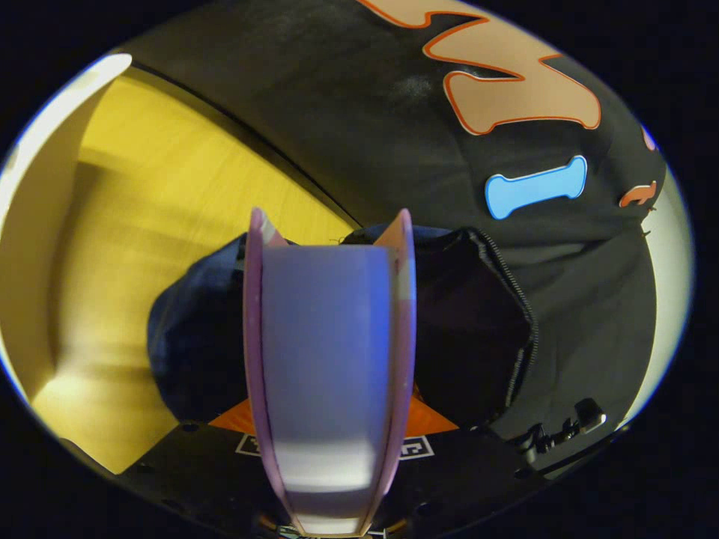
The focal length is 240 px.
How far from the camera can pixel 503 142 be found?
288 mm

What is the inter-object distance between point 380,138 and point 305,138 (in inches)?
4.68

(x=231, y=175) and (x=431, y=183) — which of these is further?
(x=431, y=183)

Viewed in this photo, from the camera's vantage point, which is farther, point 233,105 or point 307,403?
point 233,105

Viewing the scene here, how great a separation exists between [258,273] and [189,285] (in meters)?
0.138

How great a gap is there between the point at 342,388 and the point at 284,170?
459 millimetres

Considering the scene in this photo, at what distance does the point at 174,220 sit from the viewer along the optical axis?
0.726 ft

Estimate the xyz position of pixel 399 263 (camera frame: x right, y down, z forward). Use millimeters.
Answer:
(12, -2, 73)

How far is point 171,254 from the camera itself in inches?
8.39

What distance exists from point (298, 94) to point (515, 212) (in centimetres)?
51.3

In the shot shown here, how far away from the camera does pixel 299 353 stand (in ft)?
0.215

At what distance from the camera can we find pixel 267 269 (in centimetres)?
6.8

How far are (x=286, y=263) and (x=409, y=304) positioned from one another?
0.127 ft

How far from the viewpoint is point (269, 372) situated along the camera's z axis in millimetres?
64

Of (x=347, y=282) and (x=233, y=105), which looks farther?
(x=233, y=105)

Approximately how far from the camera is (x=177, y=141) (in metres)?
0.223

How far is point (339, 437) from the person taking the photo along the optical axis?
0.206ft

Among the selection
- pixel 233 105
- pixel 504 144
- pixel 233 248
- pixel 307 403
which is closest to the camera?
pixel 307 403

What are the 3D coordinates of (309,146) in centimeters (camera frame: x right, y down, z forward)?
(-7.6, -23.0, 33.9)

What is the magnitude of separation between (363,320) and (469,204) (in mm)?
493

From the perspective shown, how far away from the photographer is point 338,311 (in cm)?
6.9

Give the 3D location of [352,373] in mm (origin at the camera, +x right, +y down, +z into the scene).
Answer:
(-2, 36, 67)

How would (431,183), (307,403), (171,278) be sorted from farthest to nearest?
1. (431,183)
2. (171,278)
3. (307,403)
